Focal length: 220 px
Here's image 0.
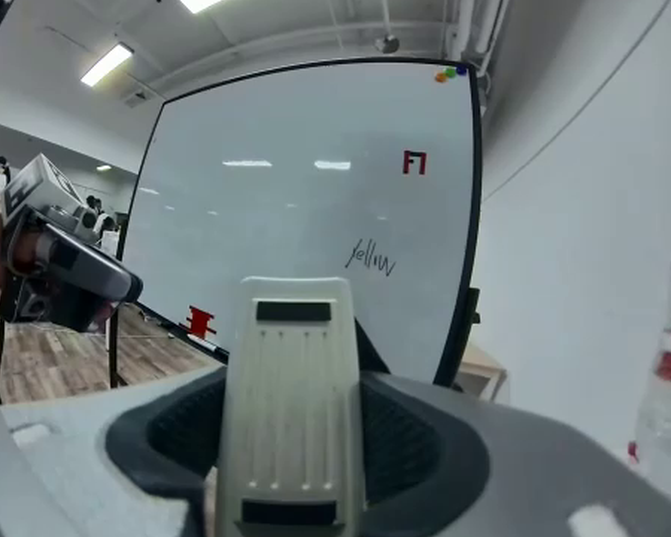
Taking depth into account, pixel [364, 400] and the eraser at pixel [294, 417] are 2.7 centimeters apart.
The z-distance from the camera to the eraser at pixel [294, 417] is 7.2 centimeters.
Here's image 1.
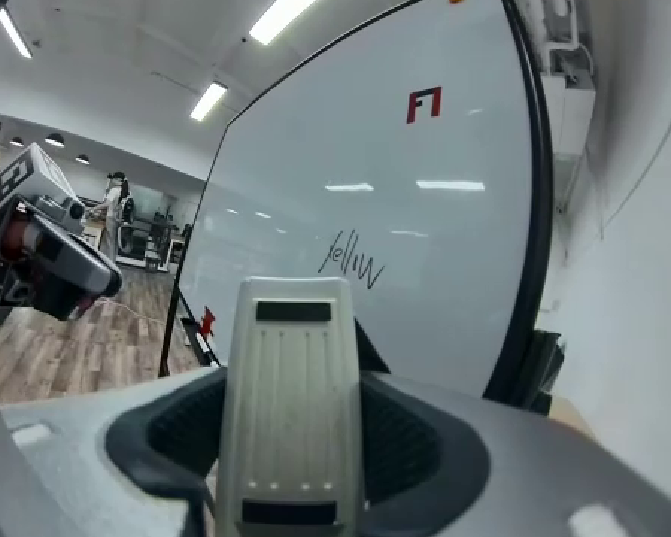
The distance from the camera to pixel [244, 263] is 52.1 centimeters.
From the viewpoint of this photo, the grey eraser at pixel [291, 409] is 7.3 centimeters away.
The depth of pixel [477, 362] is 18.9 centimeters.
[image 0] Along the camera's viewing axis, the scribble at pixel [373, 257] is 51.1 centimeters out.
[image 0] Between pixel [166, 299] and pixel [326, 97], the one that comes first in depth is pixel [326, 97].
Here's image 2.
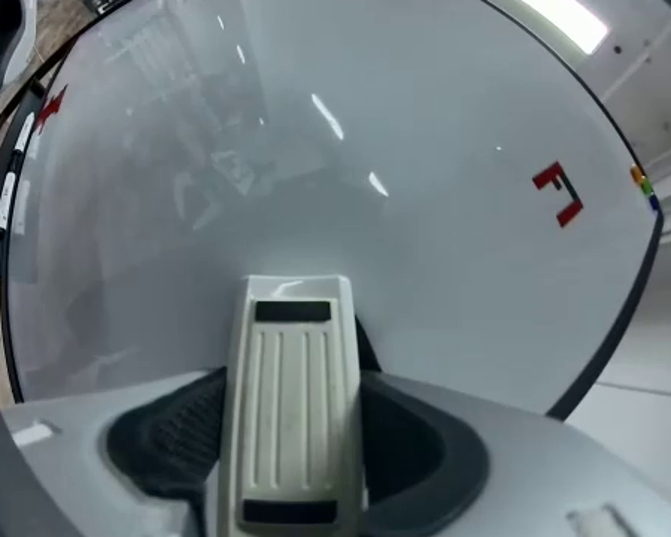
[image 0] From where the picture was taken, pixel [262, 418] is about 7.0 centimeters away.
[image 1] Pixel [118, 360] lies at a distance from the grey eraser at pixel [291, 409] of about 230.1 centimeters.
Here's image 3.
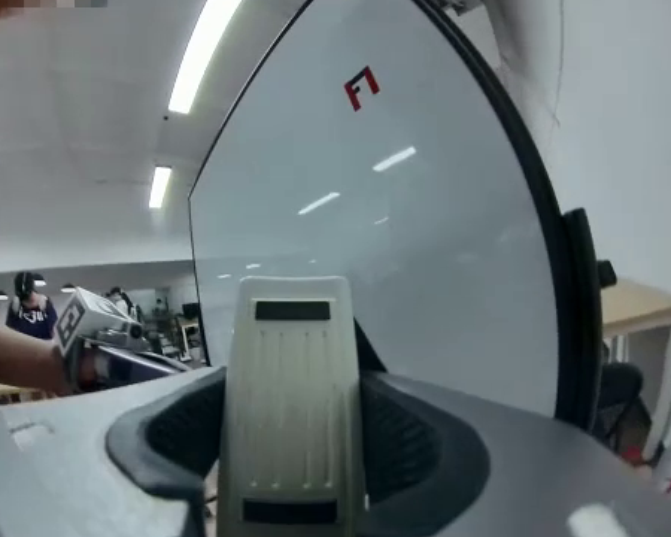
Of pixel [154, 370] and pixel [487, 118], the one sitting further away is pixel [487, 118].
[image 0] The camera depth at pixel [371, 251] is 51.2 centimeters.
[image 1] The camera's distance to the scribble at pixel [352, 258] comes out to 30.9 centimeters.
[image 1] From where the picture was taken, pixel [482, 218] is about 21.2 centimeters away.
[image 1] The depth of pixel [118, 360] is 130.6 centimeters.
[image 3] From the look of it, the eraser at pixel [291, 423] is 7.1 centimeters from the camera.
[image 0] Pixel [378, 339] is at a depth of 49.9 centimeters.
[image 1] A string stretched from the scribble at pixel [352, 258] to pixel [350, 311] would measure 21.3 centimeters.
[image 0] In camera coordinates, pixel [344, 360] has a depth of 8.7 centimeters.
